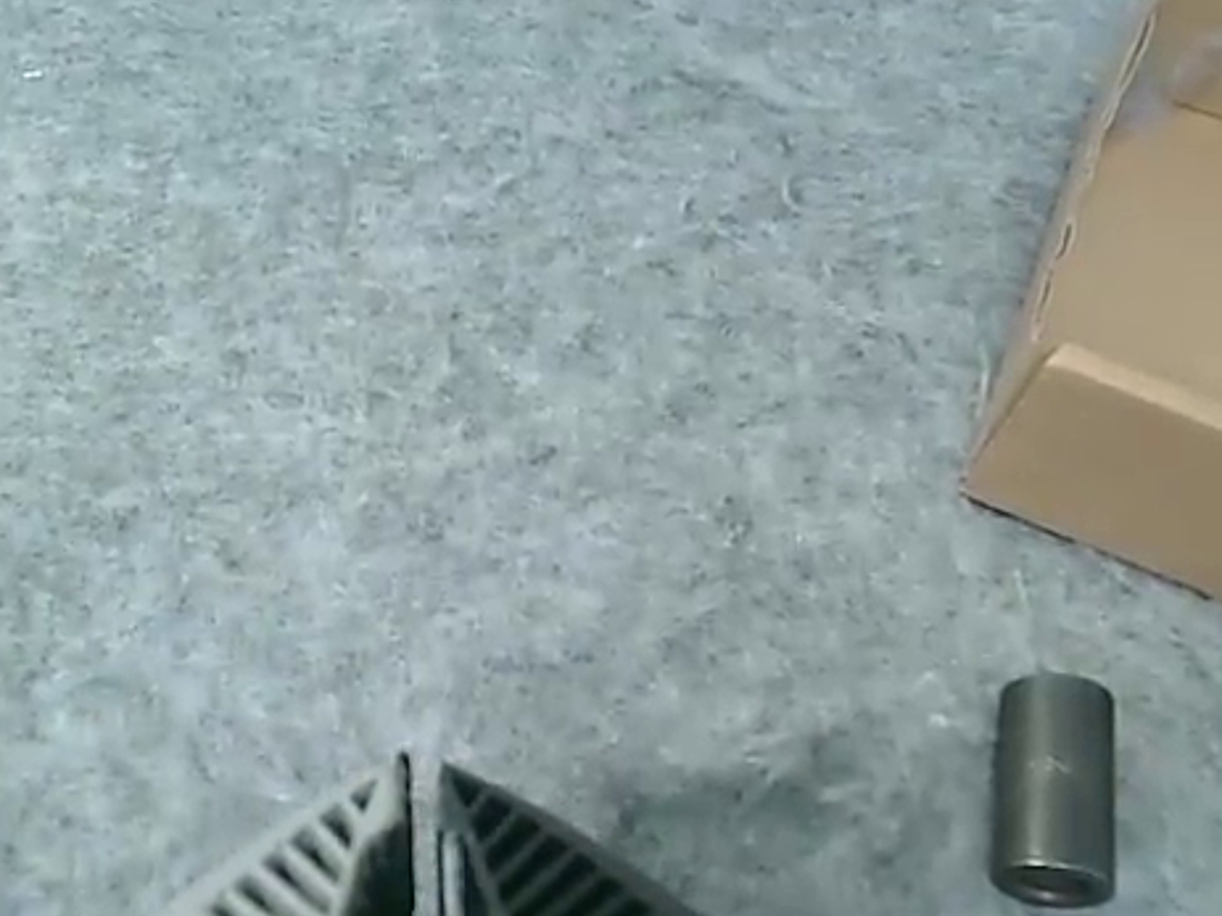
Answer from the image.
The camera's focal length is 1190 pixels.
Question: Let me know the length of the dark grey cylindrical sleeve near (1057, 766).
Options: 3.8cm | 2.0cm
Answer: 3.8cm

Question: Which is closer to where the photo was taken from, the dark grey cylindrical sleeve near (1057, 766) or the cardboard box?
Options: the dark grey cylindrical sleeve | the cardboard box
Answer: the dark grey cylindrical sleeve

